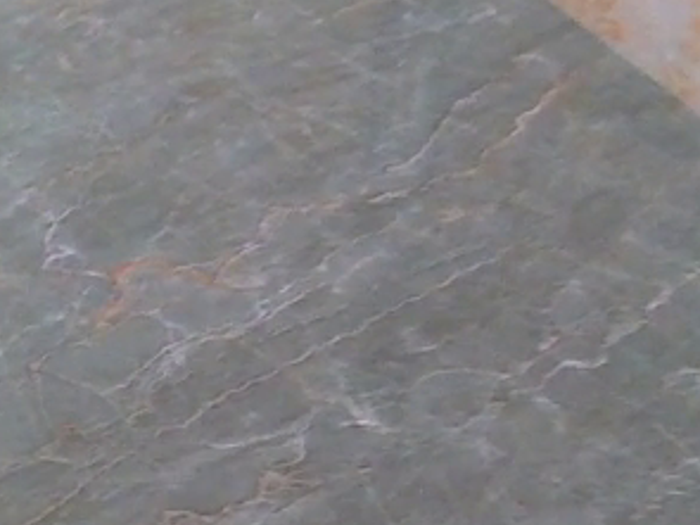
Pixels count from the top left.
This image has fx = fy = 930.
Need depth of pixel (618, 74) from the camera. (in m) Format: JSON
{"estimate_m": 0.351}
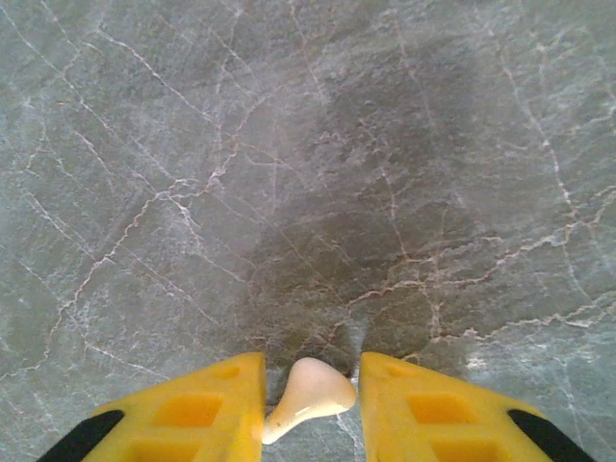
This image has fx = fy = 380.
Need depth of pixel (598, 38) from the camera. (in m) Format: JSON
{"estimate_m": 0.064}
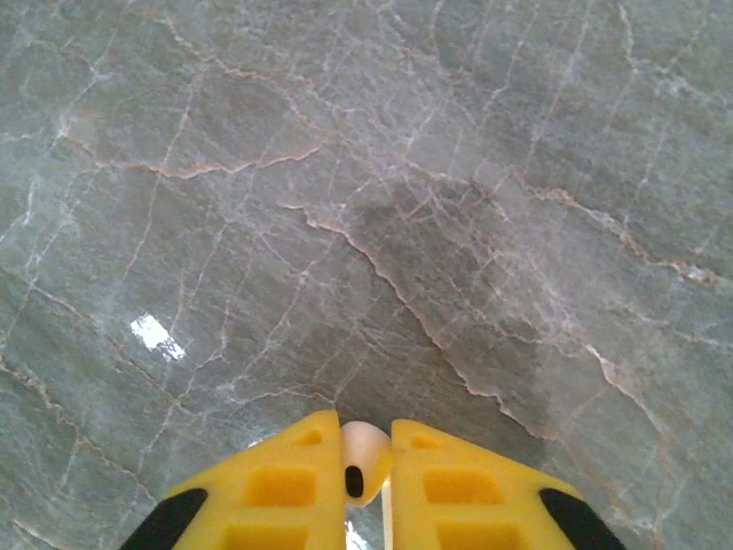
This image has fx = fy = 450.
Need depth of pixel (469, 80) from the camera. (in m) Format: JSON
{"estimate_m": 0.090}
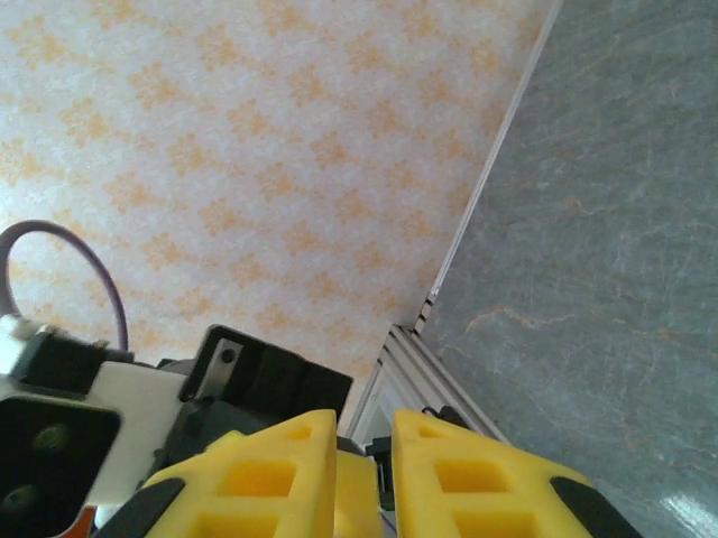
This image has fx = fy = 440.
Need depth of pixel (641, 521) from the camera. (in m) Format: JSON
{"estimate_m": 0.366}
